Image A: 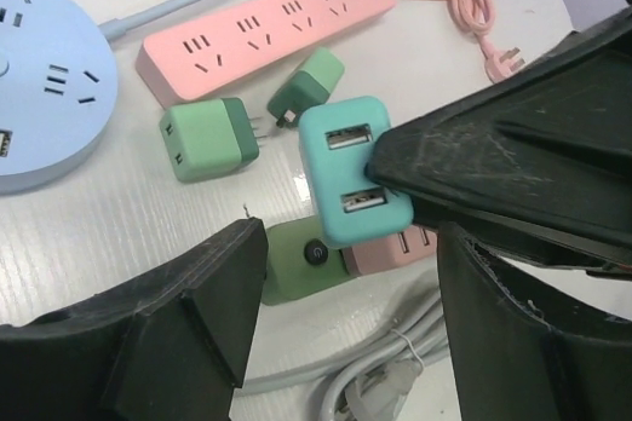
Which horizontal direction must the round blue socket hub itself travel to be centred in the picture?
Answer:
right
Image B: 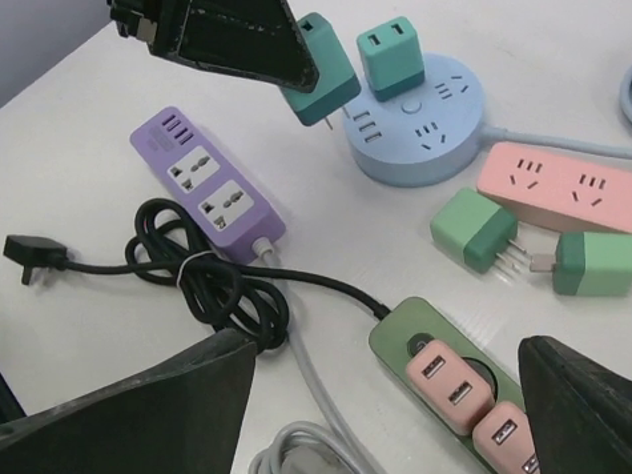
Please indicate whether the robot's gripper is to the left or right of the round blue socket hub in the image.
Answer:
left
